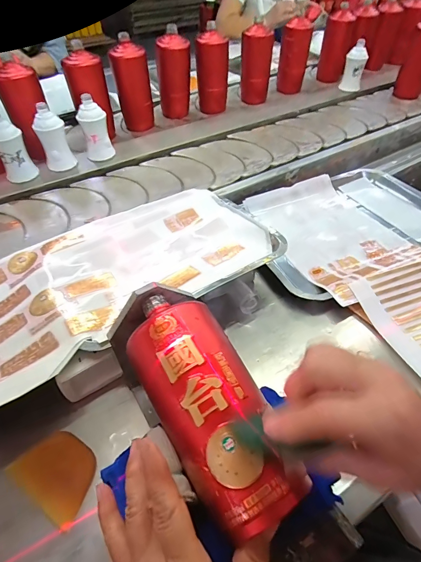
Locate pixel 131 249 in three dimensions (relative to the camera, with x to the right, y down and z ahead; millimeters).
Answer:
(-115, -46, 478)

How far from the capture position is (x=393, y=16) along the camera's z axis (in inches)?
42.46

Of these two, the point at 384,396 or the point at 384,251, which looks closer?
the point at 384,396

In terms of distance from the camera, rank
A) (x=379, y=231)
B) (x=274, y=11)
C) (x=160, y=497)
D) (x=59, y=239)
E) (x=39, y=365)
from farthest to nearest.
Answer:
(x=274, y=11) → (x=379, y=231) → (x=59, y=239) → (x=39, y=365) → (x=160, y=497)

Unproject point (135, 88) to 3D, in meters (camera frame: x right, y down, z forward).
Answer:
(-0.176, -0.453, 0.771)

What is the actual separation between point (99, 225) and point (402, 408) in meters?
0.452

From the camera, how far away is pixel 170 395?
24.8 centimetres

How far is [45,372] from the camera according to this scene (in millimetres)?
327

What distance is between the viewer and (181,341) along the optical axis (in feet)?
0.848

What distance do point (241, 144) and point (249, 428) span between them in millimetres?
689

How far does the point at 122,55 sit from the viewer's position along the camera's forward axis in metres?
0.719

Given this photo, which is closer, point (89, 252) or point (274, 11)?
point (89, 252)

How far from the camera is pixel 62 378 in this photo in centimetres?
34.4

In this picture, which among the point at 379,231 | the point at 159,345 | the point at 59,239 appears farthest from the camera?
the point at 379,231

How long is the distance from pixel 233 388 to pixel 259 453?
0.046 metres

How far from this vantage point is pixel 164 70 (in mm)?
807

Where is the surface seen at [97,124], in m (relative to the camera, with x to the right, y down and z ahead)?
(-0.228, -0.315, 0.656)

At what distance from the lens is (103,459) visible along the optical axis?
32.8cm

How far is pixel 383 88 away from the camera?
1.025 metres

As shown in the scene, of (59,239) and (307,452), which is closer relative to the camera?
(307,452)

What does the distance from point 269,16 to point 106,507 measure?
1796 millimetres

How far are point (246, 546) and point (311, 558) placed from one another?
8.0cm

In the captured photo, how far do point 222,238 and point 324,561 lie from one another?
37.2 centimetres
